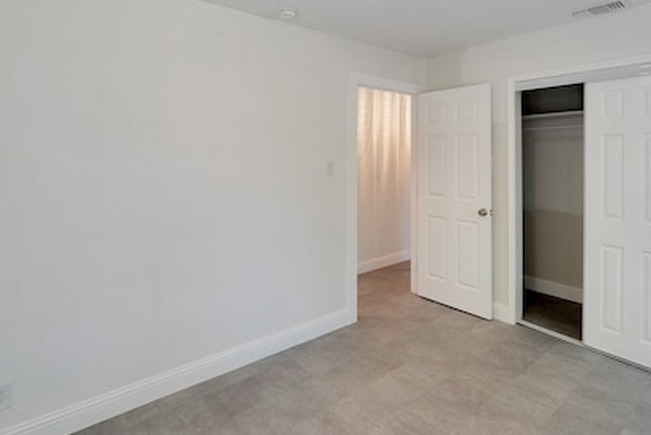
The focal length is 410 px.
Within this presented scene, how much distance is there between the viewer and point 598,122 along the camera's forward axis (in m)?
2.66

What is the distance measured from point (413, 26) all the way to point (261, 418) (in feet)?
9.05

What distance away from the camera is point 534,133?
12.7 feet

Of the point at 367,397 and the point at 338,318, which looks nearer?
the point at 367,397

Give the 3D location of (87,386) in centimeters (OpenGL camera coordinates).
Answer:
(-124, -89, -254)

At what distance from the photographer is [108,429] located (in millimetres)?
2504

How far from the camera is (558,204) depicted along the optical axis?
383cm

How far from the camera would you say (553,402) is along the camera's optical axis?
233cm

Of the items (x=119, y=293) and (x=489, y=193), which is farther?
(x=489, y=193)

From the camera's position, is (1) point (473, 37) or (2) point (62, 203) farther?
(1) point (473, 37)

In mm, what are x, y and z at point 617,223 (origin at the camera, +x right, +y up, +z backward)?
(2100, -49, -2657)

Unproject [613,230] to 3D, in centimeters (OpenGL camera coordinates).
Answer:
(209, -9, -268)

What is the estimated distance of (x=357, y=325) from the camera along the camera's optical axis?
11.8 ft

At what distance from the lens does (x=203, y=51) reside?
2673mm

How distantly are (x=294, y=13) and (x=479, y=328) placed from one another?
9.31 feet

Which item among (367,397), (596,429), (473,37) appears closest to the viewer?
(596,429)

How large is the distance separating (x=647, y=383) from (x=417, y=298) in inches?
80.5

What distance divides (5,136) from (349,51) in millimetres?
2277

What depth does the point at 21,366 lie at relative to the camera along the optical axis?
237 cm

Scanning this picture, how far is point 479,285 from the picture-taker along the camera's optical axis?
11.6 ft

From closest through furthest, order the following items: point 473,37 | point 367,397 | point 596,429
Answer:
point 596,429 < point 367,397 < point 473,37

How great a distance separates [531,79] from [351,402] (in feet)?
8.73

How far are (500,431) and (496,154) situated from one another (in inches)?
82.9
